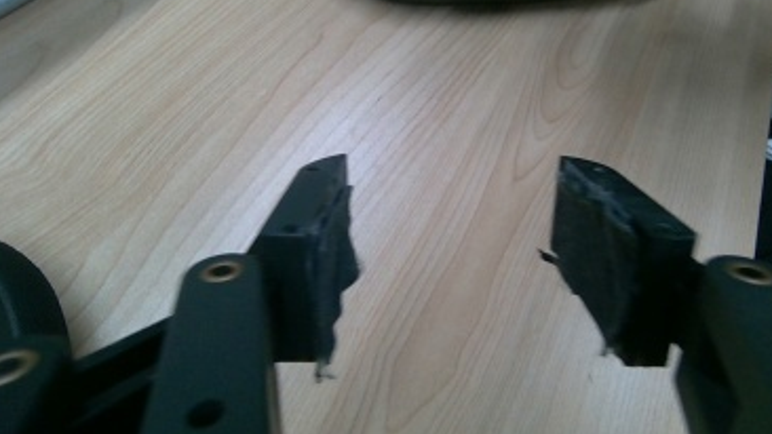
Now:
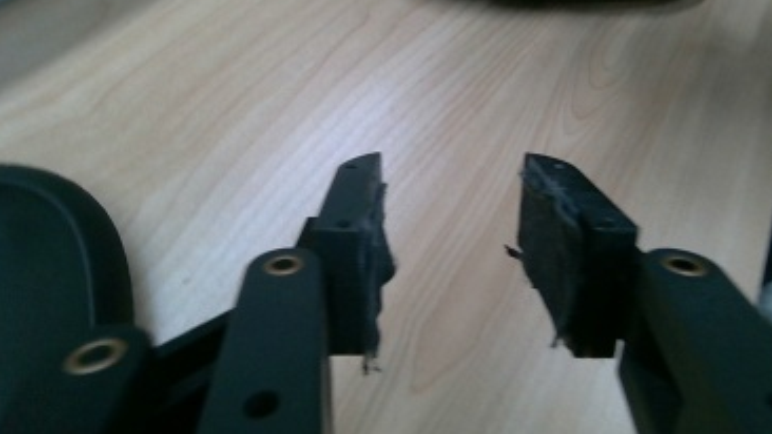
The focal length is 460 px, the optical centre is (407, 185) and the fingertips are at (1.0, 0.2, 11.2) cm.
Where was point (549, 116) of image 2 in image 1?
[518, 123]
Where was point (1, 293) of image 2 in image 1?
out of view
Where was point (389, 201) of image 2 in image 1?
[353, 227]
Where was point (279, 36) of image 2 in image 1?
[229, 65]
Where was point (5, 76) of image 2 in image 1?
out of view
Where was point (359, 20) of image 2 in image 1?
[313, 40]
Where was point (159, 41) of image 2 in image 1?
[101, 81]
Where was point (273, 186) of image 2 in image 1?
[227, 224]
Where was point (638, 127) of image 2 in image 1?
[612, 125]
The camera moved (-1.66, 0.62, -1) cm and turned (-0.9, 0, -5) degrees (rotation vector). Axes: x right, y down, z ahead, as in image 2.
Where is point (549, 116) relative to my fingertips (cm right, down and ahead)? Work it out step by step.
Match in image 1: (518, 123)
Lens distortion: small
Without the rotation = (518, 123) rotated by (0.9, 0, 5) degrees = (524, 126)
Shift in x = 524 − 549 = -25 px
Pixels from centre = 524 − 407 = 117 px
Depth = (focal length × move right − pixels from centre × move ahead) / shift = (460 × (-1.66) − 117 × (-1)) / (-25) = (-763.6 − (-117)) / (-25) = -646.6 / (-25) = 25.9 cm
Right of the camera = (x − centre x) × depth / focal length = (549 − 407) × 25.9 / 460 = 8.0 cm
Down from the camera = (y − centre y) × depth / focal length = (116 − 185) × 25.9 / 460 = -3.9 cm
Offset = (right, down, depth) − fingertips = (8.0, -3.9, 25.9) − (1.0, 0.2, 11.2) = (7.0, -4.1, 14.7) cm
Between the fingers? no
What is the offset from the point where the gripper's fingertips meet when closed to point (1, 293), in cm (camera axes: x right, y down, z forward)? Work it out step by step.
Match in image 1: out of view, so can't triangulate
Depth ≈ 14.2 cm
Right of the camera ≈ -12.7 cm
Down from the camera ≈ 3.4 cm
Offset = (right, down, depth) − fingertips = (-12.7, 3.4, 14.2) − (1.0, 0.2, 11.2) = (-13.7, 3.2, 3.0) cm
Between the fingers? no
